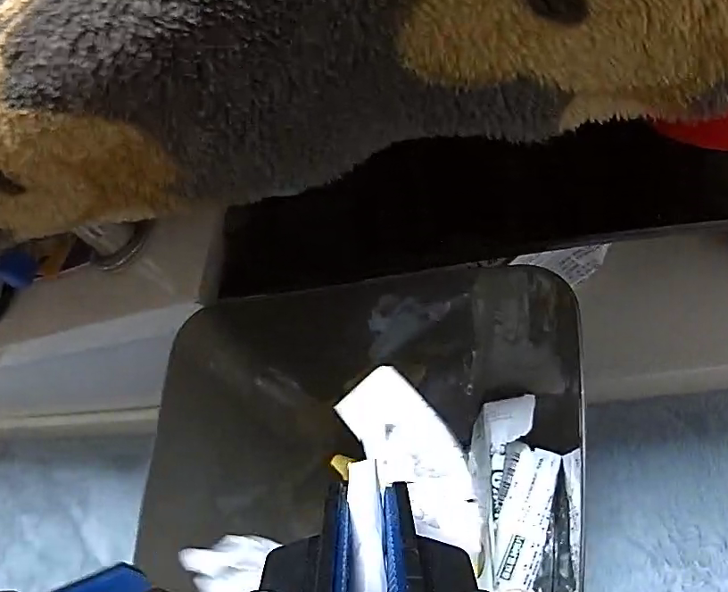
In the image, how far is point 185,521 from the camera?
0.221 m

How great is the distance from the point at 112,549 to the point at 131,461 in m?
0.100

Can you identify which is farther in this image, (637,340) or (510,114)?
(637,340)

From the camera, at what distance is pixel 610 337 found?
346 mm

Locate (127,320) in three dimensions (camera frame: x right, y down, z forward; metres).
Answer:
(-0.145, 0.012, 0.315)

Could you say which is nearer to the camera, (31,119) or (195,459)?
(31,119)

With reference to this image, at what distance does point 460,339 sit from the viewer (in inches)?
8.50

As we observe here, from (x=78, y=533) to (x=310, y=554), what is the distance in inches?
22.64

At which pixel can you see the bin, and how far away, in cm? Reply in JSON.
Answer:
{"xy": [251, 424], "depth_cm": 23.6}

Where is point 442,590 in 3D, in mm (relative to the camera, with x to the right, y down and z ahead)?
(14, 49, 83)

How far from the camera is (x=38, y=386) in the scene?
0.453 m

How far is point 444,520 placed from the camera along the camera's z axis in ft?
0.448

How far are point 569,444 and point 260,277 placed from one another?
0.599ft

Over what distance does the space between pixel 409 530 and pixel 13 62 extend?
6.51 inches

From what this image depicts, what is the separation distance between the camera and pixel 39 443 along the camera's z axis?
0.609 metres

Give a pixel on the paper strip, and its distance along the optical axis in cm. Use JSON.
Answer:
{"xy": [367, 567], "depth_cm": 10.8}

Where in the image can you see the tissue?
[224,567]

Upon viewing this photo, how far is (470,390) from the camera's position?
203mm

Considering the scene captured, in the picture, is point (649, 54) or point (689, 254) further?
point (689, 254)

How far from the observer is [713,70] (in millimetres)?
109
